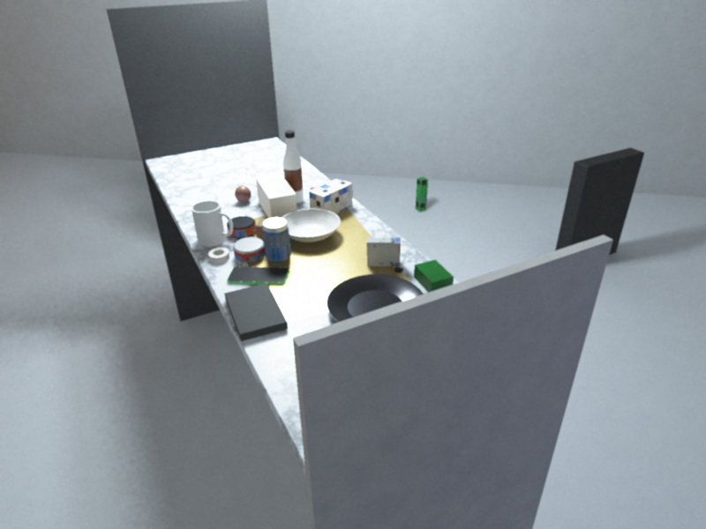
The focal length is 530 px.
What's the distance from my viewpoint to the bowl seen at (311, 224)?
1) 3.6 ft
2) 7.7 ft
3) 5.2 ft
-> 3) 5.2 ft
What is the distance between the mug seen at (210, 223) and the can seen at (242, 227), measured point to point, in feet?
-> 0.3 ft.
Distance of the block seen at (432, 275) from the lens?
1) 0.8 ft
2) 2.4 ft
3) 4.2 ft
4) 1.4 ft
-> 3) 4.2 ft
